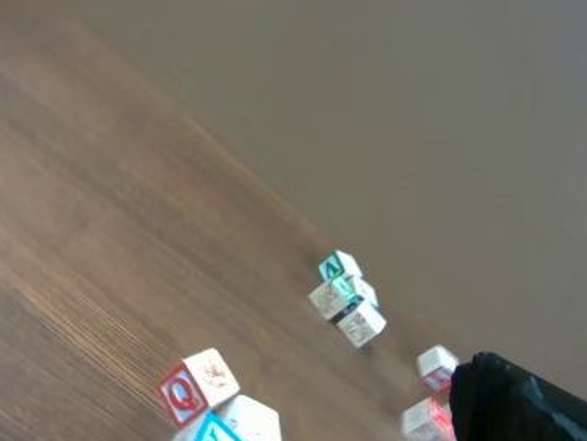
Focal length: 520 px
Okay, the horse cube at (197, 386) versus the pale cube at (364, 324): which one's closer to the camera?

The horse cube

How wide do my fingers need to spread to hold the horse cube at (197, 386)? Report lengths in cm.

~4.0 cm

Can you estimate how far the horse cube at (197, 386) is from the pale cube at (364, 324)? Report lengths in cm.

~25.0 cm

